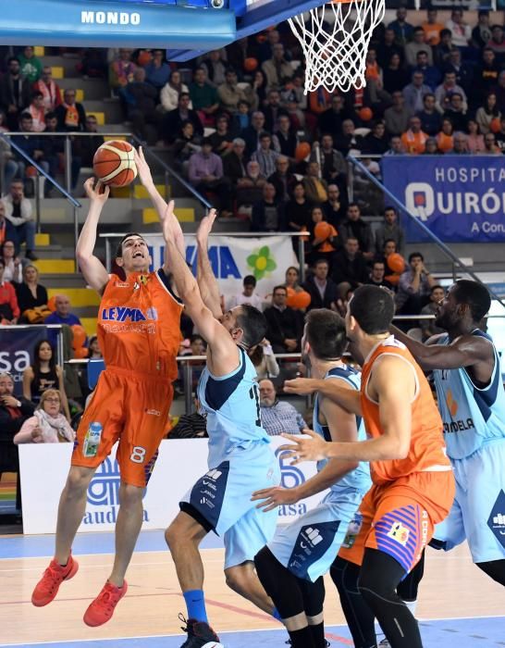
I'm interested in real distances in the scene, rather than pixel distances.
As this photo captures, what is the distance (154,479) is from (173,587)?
314cm

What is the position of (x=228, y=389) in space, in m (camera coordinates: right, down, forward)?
(-0.12, 0.33, 5.87)

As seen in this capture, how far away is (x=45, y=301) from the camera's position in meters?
14.0

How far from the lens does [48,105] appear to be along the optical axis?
16.1 m

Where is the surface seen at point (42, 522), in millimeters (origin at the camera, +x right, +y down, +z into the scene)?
(-2069, 1950, 11344)

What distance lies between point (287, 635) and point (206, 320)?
2106mm

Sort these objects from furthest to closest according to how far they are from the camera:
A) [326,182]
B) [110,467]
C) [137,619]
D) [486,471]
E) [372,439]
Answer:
[326,182], [110,467], [137,619], [486,471], [372,439]

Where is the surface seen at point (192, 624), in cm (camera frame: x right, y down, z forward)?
(-30, 152, 583)

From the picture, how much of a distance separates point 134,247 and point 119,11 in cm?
135

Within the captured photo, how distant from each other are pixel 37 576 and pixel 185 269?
380 cm

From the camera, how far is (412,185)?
54.4 feet

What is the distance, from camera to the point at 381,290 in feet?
15.9

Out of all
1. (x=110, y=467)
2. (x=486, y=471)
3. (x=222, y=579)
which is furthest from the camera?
(x=110, y=467)

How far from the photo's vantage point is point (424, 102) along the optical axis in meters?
18.4

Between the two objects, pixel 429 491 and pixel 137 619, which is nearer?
pixel 429 491

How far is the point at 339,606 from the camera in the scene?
7.46 metres

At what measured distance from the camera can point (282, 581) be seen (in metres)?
5.36

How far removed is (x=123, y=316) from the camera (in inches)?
267

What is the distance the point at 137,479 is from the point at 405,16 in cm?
1516

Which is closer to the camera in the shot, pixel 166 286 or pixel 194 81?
pixel 166 286

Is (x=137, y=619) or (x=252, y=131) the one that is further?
(x=252, y=131)

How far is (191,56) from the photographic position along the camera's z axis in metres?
7.19

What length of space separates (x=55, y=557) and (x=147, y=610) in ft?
3.32
